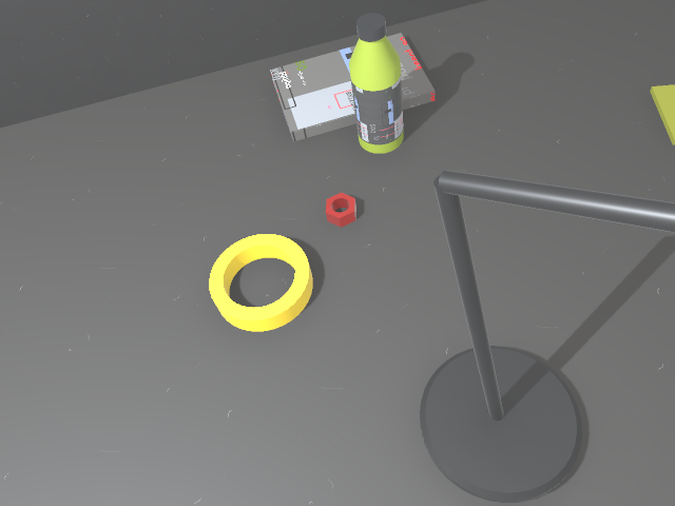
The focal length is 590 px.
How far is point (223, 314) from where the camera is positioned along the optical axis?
1.990ft

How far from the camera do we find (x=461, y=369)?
1.756ft

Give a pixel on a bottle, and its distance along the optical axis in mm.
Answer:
(377, 86), 637 mm

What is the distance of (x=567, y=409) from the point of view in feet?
1.652

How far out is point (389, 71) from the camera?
62.8cm

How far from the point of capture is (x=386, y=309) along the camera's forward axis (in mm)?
600

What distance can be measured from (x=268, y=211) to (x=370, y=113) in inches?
6.38

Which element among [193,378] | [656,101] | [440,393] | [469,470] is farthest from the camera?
[656,101]

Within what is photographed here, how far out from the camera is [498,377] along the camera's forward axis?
527mm

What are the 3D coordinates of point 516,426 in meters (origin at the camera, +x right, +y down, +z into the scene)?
(0.151, 0.146, 0.501)

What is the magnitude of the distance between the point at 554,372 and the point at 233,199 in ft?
1.320

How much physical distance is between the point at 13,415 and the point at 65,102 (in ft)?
1.633

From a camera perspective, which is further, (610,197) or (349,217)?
(349,217)

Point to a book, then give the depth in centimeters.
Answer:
[328, 90], 77.3 centimeters

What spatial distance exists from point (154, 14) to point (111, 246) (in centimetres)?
34.1

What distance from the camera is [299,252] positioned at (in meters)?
0.623

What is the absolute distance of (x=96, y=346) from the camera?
61.7cm

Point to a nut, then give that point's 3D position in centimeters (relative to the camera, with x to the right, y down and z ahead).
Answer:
(339,203), at (0.2, -5.6, 67.5)

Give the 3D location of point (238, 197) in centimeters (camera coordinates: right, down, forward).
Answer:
(-11.8, -6.6, 70.9)

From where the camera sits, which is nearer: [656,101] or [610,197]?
[610,197]
